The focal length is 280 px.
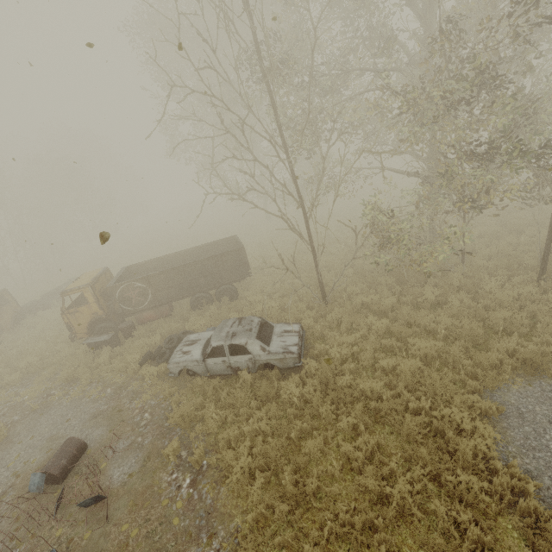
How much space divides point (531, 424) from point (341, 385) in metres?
3.72

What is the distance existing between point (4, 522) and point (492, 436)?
10164mm

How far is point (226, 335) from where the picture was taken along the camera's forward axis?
8.30 meters

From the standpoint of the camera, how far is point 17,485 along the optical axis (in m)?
6.81

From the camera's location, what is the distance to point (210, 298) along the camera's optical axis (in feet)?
41.8

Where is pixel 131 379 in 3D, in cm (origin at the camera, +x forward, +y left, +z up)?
(968, 507, -361)

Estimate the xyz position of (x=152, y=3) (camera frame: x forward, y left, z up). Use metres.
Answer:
(17.69, 7.93, 17.44)

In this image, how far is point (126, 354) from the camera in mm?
10734

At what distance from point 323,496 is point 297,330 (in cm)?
436

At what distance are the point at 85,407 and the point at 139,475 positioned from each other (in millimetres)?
3934

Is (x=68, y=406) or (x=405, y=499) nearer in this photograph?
(x=405, y=499)

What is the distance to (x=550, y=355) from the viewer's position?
6547mm

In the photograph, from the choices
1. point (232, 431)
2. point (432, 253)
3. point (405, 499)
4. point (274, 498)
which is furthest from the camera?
point (432, 253)

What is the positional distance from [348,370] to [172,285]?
826 centimetres

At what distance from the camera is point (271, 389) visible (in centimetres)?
709

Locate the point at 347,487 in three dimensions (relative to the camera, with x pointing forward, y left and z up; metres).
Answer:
(5.15, -1.33, -3.95)

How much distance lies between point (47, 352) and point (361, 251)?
599 inches

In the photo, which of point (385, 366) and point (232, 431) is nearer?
point (232, 431)

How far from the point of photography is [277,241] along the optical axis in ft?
66.0

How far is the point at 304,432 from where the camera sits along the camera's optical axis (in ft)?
20.9

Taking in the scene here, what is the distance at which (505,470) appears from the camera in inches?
182

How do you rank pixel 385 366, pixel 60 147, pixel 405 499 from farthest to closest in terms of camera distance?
pixel 60 147 → pixel 385 366 → pixel 405 499

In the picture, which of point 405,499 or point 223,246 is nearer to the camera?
point 405,499
